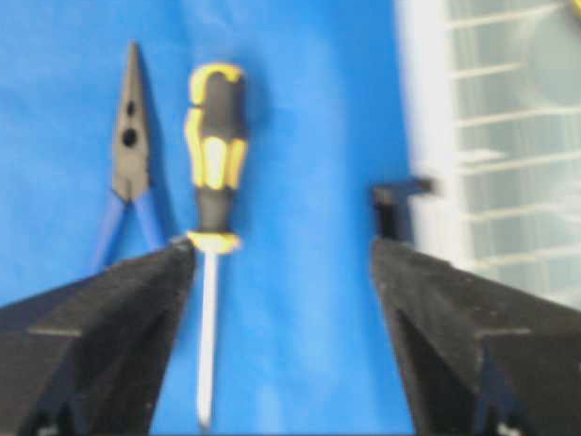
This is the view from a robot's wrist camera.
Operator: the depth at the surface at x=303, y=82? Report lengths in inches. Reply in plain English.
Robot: Roughly 12.0 in from the viewpoint.
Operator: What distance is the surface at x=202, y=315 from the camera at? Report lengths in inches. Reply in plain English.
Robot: 12.3 in, roughly.
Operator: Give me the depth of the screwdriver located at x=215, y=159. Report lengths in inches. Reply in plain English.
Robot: I'd estimate 11.0 in.
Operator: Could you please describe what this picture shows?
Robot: The picture shows blue-handled pliers and a yellow-and-black screwdriver lying on a blue surface beside a white slotted container, with two dark gripper fingers in the foreground.
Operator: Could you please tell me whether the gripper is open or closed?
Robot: The gripper is open.
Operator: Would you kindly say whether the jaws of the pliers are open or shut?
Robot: The jaws of the pliers are shut.
